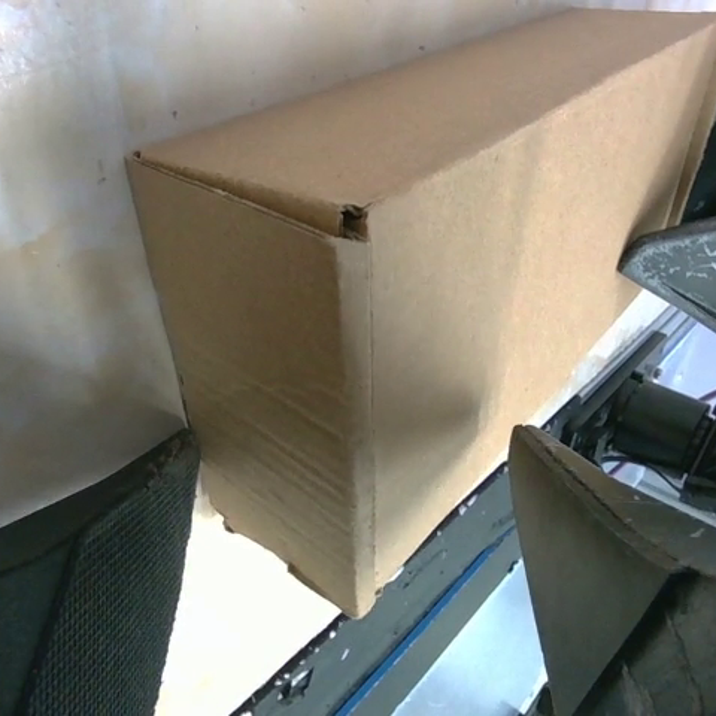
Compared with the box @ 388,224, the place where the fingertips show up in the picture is lower.
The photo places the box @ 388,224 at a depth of 91 mm.
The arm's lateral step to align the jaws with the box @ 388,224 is 4 mm right.
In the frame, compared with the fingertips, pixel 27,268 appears higher.
